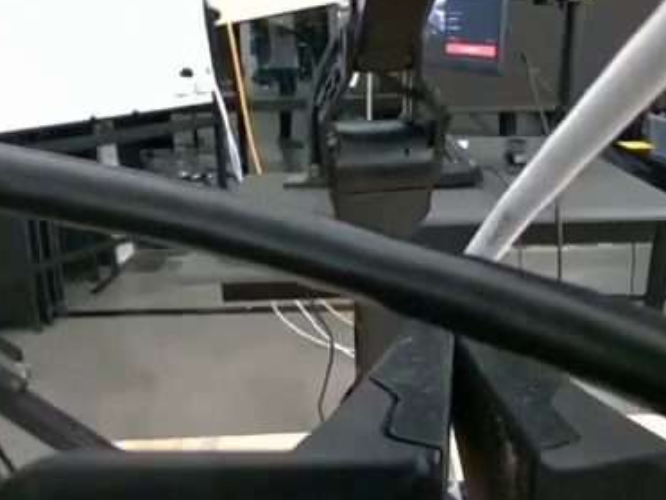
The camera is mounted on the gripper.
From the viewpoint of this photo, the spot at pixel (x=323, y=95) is 0.383 m away.
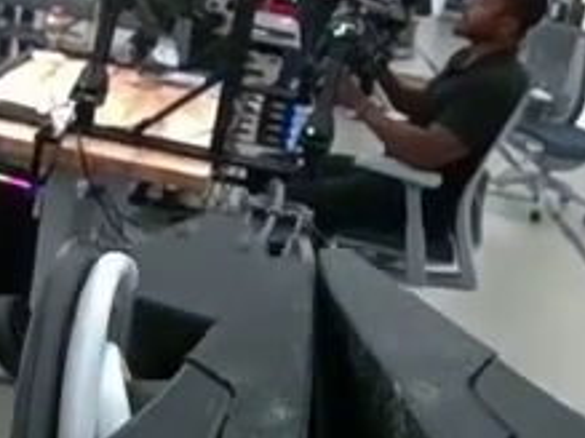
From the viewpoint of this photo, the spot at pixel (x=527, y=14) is 2.660 m away.
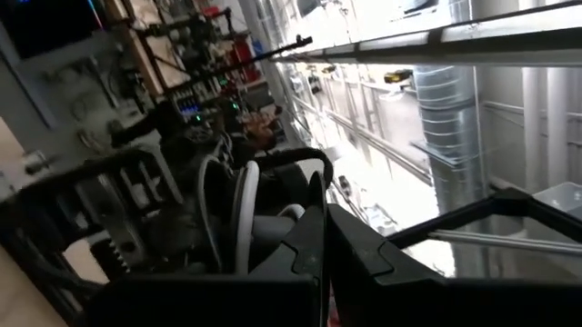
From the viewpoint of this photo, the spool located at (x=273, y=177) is 0.228 m away.
